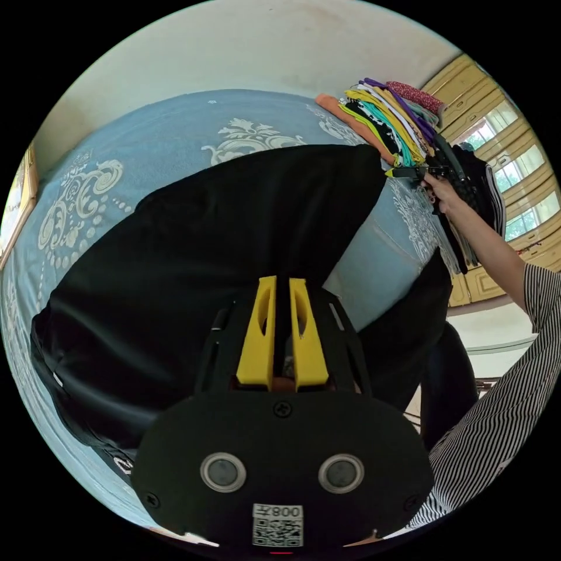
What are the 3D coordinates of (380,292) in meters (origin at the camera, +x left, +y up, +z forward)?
(-0.161, -0.012, 0.242)

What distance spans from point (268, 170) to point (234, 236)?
135 millimetres

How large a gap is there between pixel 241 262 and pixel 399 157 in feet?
2.13

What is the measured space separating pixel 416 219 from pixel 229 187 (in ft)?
1.71

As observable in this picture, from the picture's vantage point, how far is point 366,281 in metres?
0.24

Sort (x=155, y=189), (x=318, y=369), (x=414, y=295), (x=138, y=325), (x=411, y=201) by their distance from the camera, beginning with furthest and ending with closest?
(x=411, y=201), (x=414, y=295), (x=155, y=189), (x=138, y=325), (x=318, y=369)

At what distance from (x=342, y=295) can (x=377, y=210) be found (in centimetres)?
23.3

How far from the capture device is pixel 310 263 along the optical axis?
0.20m

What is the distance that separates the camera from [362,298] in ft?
0.74

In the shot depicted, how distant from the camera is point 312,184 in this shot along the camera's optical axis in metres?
0.24

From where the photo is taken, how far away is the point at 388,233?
11.49 inches

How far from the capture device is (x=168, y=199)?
0.16m

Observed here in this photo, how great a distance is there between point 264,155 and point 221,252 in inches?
7.80

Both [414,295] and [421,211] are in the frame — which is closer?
[414,295]

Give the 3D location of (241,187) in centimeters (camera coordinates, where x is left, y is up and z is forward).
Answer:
(5.6, 13.3, 20.0)

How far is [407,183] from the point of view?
1.435 feet

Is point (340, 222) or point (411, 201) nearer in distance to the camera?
point (340, 222)

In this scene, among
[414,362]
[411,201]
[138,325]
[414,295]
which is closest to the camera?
[138,325]

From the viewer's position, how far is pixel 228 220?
7.22 inches

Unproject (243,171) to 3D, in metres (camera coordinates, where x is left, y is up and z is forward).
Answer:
(0.057, 0.170, 0.208)

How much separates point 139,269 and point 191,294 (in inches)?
2.71

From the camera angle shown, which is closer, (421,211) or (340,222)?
(340,222)

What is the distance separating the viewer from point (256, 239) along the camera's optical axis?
0.620 feet
